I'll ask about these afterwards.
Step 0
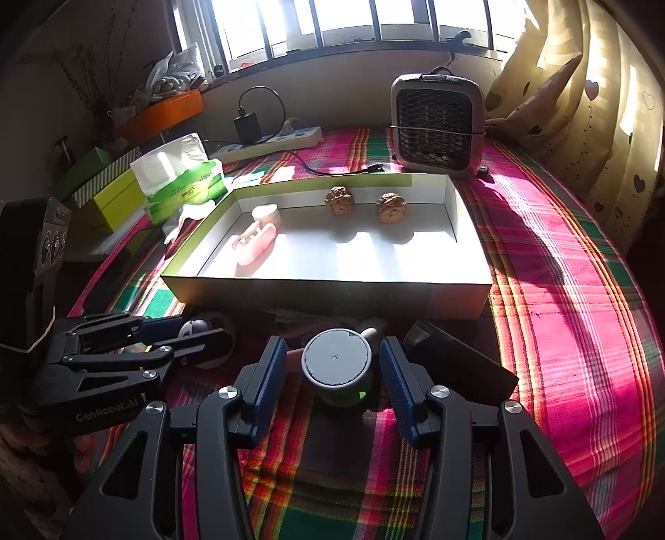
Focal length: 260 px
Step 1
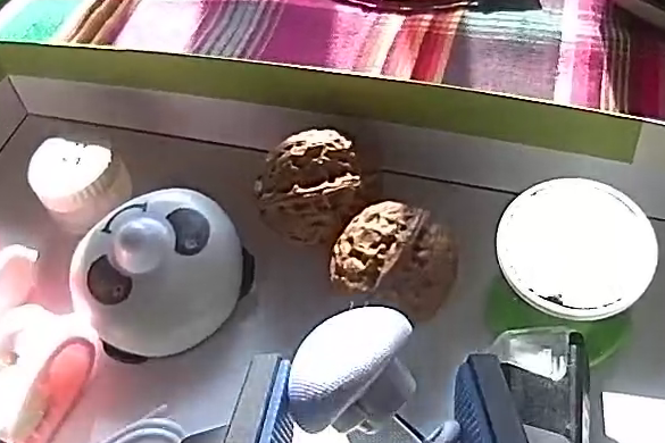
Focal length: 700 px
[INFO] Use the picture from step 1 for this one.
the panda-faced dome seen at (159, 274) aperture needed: 4.3 centimeters
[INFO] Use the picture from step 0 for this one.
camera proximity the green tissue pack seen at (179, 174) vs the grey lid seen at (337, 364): the grey lid
